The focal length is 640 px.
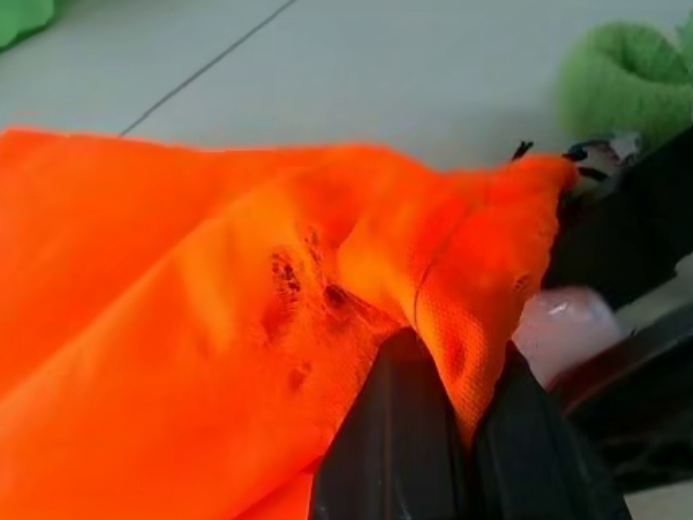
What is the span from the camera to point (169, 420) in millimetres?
126

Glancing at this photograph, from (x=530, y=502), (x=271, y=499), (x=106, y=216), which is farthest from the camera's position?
(x=106, y=216)

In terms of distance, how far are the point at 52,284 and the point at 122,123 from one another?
12.2 cm

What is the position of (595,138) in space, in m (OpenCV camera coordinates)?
(0.075, -0.037, 0.192)

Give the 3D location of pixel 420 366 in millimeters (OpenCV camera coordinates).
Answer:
(9, 13, 77)

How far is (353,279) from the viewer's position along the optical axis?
96 mm

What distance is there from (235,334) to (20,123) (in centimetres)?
23.7

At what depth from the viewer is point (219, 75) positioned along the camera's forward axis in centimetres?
29.3

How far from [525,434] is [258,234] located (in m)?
0.070

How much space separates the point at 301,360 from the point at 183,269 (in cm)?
3.7

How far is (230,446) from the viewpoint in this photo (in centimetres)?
12.0

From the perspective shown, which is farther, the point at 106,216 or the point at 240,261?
the point at 106,216

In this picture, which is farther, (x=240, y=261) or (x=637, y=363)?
(x=240, y=261)

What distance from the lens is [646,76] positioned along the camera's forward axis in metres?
0.201

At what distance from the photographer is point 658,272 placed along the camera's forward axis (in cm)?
13.5

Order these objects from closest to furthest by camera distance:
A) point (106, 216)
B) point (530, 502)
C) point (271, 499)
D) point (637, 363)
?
point (530, 502), point (637, 363), point (271, 499), point (106, 216)

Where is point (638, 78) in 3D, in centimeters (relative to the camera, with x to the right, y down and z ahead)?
(8.7, -5.4, 18.9)

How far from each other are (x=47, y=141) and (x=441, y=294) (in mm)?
166

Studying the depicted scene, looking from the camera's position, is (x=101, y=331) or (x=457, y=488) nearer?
(x=457, y=488)

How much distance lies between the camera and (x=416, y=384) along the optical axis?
2.90 inches

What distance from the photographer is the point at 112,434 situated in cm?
13.3

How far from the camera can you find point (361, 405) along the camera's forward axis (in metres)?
0.072
